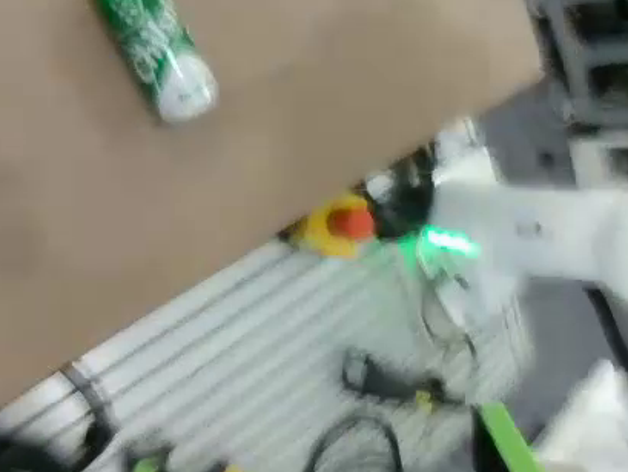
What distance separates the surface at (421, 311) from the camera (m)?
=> 0.795 m
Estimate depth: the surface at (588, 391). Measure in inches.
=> 37.7 in
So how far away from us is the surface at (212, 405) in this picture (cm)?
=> 63.1 cm
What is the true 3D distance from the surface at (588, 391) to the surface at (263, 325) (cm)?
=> 69.0 cm
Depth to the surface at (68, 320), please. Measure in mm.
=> 412 mm
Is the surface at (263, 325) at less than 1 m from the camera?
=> Yes
